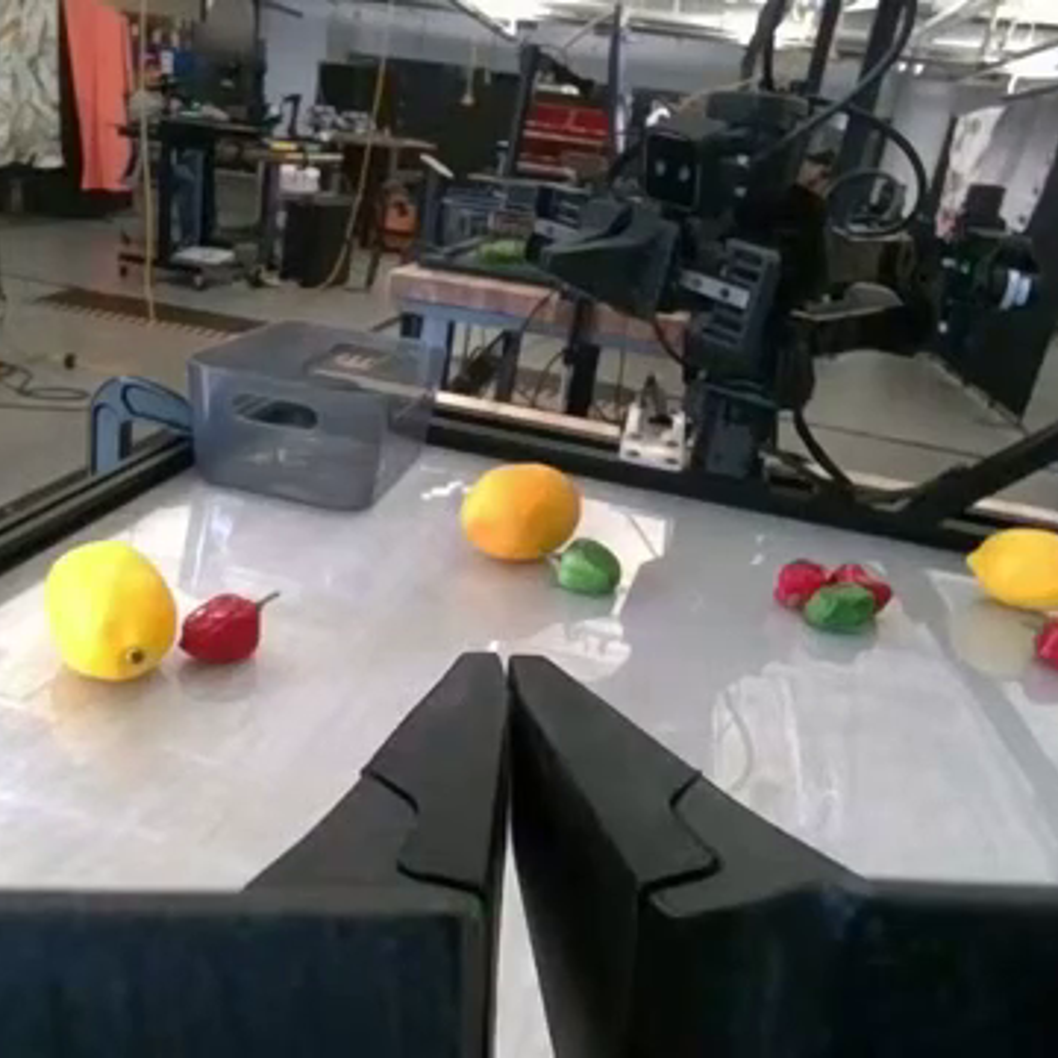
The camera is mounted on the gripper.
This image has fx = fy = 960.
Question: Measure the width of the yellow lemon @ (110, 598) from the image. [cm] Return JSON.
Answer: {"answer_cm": 4.9}

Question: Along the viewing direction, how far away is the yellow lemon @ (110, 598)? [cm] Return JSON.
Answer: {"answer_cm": 38.3}

